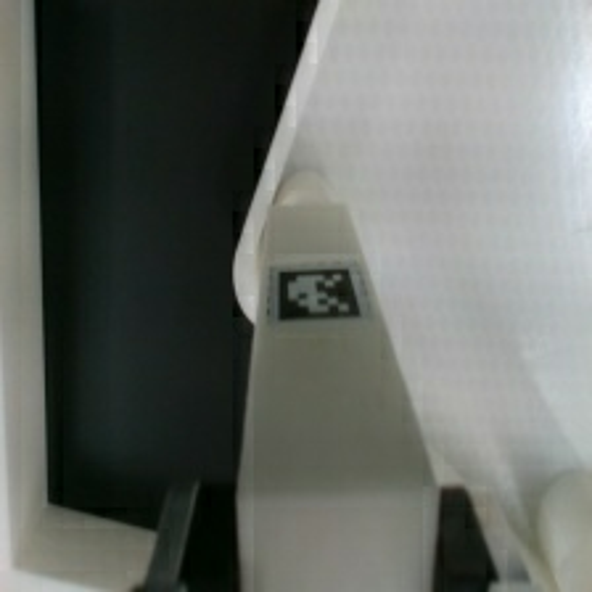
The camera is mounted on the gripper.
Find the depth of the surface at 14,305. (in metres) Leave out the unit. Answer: 0.18
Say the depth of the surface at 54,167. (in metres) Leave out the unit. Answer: 0.19
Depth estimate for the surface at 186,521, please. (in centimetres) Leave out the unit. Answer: 8
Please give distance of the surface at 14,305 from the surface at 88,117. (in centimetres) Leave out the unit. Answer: 6
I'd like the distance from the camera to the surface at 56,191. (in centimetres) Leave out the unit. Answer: 20
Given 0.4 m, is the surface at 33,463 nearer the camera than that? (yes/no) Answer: Yes
